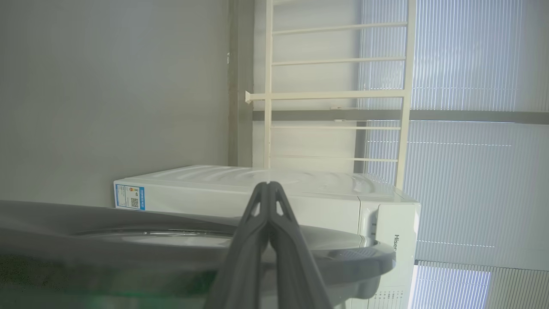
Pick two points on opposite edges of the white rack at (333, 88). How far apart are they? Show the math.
Physical size ≈ 70.9 cm
Edge pixels: (265, 83), (410, 94)
Size in the image = √((410 - 265)² + (94 - 83)²) = 145 px
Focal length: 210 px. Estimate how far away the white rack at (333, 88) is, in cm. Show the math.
Distance = focal length · physical size / size in the image = 210 · 70.9 / 145 = 102.7 cm
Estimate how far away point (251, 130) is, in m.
1.228
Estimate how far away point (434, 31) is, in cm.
101.0
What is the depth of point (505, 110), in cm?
99.1
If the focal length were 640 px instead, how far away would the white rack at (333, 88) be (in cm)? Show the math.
Distance = focal length · physical size / size in the image = 640 · 70.9 / 145 = 312.9 cm
